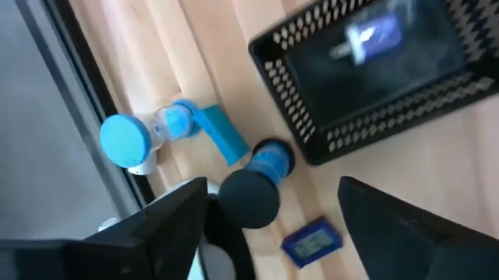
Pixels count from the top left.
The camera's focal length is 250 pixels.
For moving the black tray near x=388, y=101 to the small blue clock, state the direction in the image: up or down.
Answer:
down
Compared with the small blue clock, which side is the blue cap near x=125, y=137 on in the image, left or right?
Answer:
left
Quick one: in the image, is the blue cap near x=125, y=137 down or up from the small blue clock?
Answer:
up
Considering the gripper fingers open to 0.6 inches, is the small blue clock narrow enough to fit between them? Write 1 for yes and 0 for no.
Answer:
0
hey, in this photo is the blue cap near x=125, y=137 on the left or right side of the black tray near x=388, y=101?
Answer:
left
